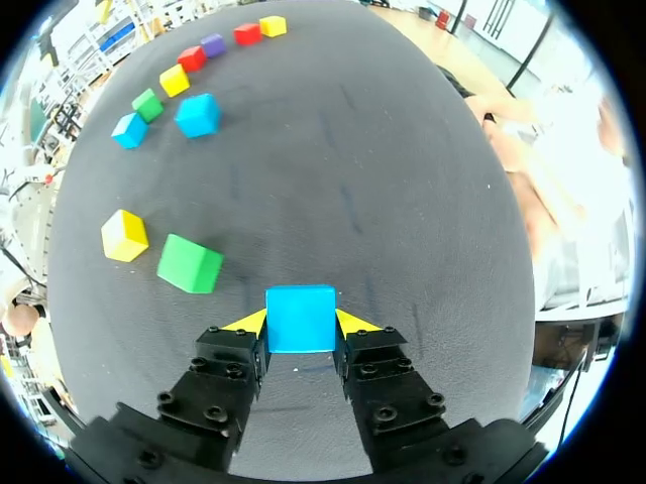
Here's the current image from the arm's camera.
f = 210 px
In this picture, how far from the camera is the surface at (197, 331)?
The camera is 13.0 centimetres from the surface at (197, 331).

Depth reading at the surface at (340, 400)?
11.8 centimetres.

Quick one: depth of the surface at (191, 268)?
It's roughly 11.2 centimetres from the lens.

When you look at this picture and think about how far things are from the camera, which would you say is nearer, the surface at (388, 336) or the surface at (438, 210)?
The surface at (388, 336) is closer.

Looking at this photo, what's the depth of the surface at (326, 306)?
8.8 centimetres, roughly.

how far away is the surface at (191, 268) from the surface at (256, 346)
My estimate is 7.1 centimetres.

Report the depth value at the surface at (256, 346).
That's 6.6 centimetres.

